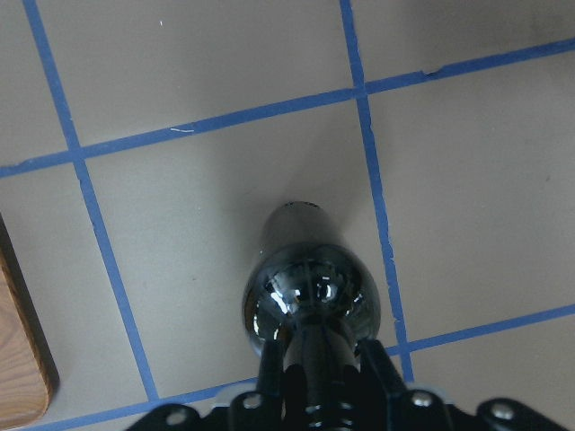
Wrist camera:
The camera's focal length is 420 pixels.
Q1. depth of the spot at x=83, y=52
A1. 32.7 cm.

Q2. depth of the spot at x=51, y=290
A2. 36.5 cm.

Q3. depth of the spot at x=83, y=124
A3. 33.8 cm.

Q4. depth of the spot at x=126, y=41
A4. 32.7 cm.

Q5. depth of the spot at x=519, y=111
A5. 35.4 cm.

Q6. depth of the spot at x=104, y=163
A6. 34.5 cm.

